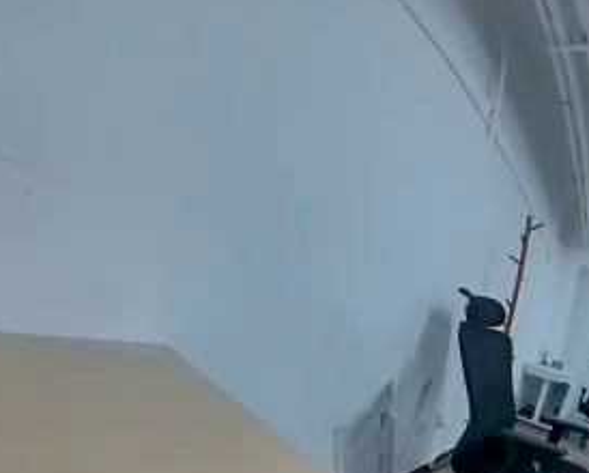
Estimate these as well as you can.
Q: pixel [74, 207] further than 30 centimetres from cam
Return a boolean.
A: true
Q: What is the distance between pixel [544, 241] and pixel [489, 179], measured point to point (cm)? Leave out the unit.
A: 189.6
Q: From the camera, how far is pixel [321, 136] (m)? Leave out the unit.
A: 0.961
